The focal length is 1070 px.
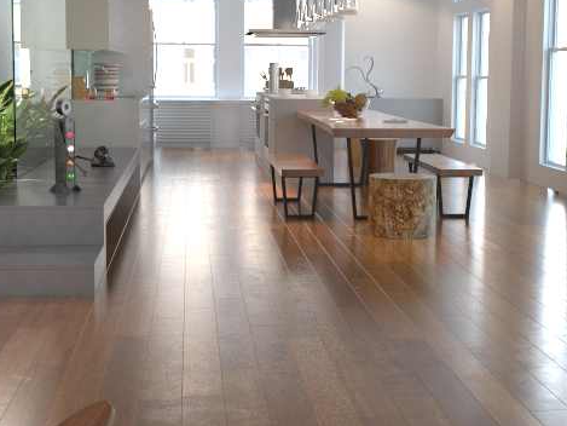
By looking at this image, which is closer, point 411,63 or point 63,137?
point 63,137

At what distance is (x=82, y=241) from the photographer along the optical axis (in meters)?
5.90

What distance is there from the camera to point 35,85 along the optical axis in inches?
318

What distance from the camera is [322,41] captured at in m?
15.2

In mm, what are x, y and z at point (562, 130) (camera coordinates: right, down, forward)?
(2642, -784, 10091)

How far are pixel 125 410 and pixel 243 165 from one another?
901 centimetres

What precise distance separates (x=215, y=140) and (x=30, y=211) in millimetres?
9404

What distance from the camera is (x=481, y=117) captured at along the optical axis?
508 inches

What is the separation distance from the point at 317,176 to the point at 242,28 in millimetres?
7765

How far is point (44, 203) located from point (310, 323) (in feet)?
6.31

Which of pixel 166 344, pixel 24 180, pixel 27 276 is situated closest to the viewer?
pixel 166 344

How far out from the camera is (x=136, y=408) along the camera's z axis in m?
3.58

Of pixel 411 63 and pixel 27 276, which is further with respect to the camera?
pixel 411 63

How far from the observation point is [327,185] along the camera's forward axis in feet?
33.8

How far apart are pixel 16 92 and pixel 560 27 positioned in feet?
18.0

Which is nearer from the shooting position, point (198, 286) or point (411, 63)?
point (198, 286)

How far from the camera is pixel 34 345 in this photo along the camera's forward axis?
4369 millimetres

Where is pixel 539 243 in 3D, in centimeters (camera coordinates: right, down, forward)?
(167, 20, 699)

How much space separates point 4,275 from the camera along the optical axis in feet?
17.4

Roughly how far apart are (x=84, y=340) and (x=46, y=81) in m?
4.65

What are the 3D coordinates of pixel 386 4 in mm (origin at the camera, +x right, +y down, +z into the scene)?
(1418, -2878, 14709)

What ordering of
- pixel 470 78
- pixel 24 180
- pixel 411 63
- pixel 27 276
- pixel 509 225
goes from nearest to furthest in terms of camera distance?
pixel 27 276
pixel 24 180
pixel 509 225
pixel 470 78
pixel 411 63

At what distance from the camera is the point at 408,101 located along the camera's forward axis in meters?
14.5
